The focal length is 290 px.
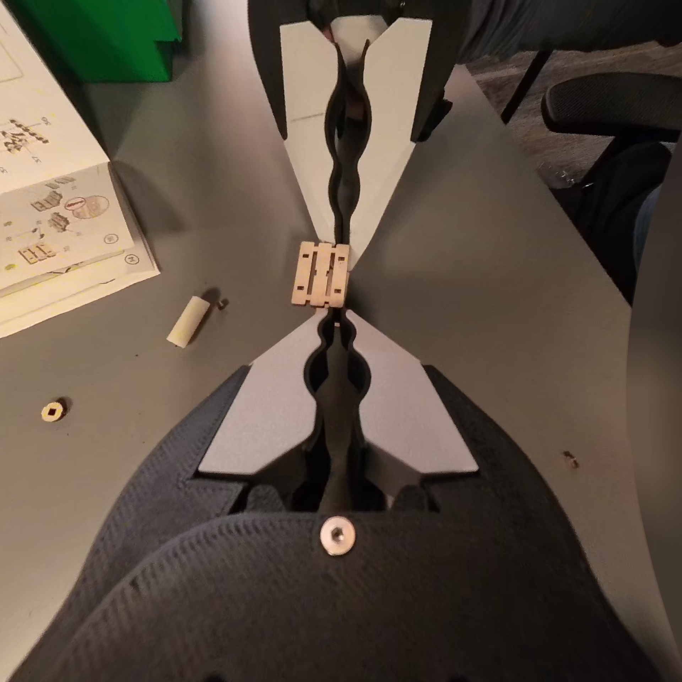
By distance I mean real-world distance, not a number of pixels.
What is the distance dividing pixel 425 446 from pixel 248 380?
5.5cm

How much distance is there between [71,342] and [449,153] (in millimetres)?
265

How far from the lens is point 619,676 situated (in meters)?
0.04

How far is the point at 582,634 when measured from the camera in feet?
0.13

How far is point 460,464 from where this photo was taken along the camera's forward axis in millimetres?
66

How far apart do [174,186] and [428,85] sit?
0.15 meters

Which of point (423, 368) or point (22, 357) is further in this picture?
point (22, 357)

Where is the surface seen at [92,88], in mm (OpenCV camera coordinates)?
(-172, -174, 198)

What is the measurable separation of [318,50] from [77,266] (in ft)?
0.52

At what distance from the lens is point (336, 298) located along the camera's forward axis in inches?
5.39

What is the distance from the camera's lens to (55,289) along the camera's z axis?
147mm

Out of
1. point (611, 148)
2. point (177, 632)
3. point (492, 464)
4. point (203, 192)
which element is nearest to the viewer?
point (177, 632)

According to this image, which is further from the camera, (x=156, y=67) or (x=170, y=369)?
(x=156, y=67)

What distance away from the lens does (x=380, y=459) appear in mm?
68

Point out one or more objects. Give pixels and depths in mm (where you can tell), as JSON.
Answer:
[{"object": "chair", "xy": [609, 111], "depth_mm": 352}, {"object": "white cylinder", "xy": [188, 321], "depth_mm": 149}, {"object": "open instruction booklet", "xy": [55, 221], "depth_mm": 148}, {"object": "small wooden ring", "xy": [54, 413]}, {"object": "green box", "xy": [103, 37], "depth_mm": 175}]

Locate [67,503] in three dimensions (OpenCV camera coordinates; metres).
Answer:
(-0.123, 0.073, 0.129)

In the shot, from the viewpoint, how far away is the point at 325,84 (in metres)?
0.12

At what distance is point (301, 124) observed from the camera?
13.2cm
